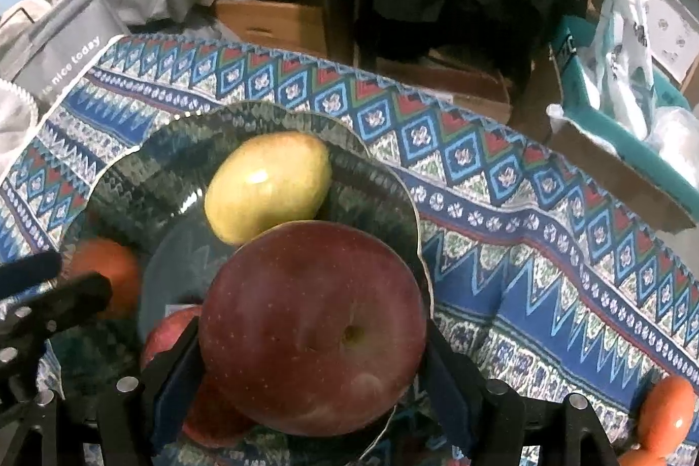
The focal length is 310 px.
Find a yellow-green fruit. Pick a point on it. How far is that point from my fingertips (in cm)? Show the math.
Where the fingertips would meet: at (313, 327), depth ~ 12.9 cm
Yellow-green fruit: at (266, 185), depth ~ 16.1 cm
Forward = object depth - fingertip depth = 16.1 - 12.9 = 3.2 cm
Right of the fingertips ~ -2.4 cm
Down from the fingertips ~ -6.6 cm
Straight-line distance = sqrt(forward**2 + right**2 + down**2) = sqrt(3.2**2 + (-2.4)**2 + (-6.6)**2) = 7.7 cm
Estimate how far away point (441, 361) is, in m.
0.085
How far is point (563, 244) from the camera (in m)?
0.141
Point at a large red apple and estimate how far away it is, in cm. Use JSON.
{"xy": [314, 325], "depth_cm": 8.2}
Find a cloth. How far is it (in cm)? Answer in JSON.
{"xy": [528, 269], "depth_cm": 14.0}
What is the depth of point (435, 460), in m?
0.115
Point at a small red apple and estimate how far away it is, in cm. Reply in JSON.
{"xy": [167, 330], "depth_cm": 13.2}
